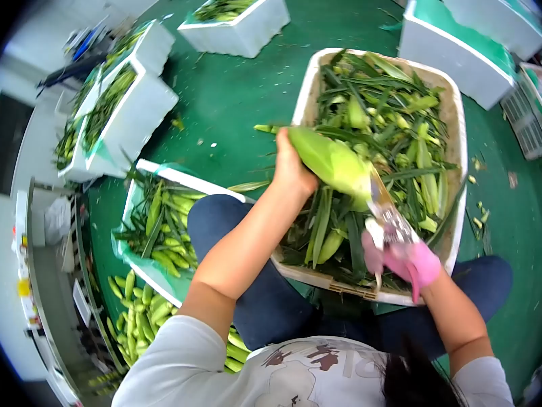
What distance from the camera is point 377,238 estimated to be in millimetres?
264

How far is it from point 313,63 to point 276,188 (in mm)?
446

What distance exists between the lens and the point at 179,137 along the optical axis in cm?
113.2

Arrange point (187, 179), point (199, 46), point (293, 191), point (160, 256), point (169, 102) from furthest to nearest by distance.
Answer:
point (199, 46), point (169, 102), point (160, 256), point (187, 179), point (293, 191)

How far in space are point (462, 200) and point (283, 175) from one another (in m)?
0.442

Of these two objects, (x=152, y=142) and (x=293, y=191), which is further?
(x=152, y=142)

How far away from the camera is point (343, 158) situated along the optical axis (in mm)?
251

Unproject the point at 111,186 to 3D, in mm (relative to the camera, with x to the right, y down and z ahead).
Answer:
(-1338, -137, 1354)

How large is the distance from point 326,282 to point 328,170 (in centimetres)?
28.7

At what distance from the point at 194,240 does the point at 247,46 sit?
43.07 inches

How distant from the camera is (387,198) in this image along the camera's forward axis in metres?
0.247

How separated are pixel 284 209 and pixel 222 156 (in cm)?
78.8

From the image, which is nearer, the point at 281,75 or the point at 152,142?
the point at 281,75

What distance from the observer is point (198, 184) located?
663 mm

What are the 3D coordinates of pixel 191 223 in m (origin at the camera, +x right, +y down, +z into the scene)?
(-0.154, 0.040, 0.381)

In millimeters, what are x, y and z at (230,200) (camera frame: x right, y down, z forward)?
(-82, -5, 414)

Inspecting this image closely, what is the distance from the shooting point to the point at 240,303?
14.92 inches

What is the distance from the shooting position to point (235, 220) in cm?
37.6

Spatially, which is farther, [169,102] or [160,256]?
[169,102]

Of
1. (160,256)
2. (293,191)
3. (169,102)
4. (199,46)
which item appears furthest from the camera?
(199,46)

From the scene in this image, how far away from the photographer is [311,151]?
29.8 cm

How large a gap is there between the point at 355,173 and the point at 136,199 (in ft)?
3.111

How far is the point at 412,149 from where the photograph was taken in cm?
45.0
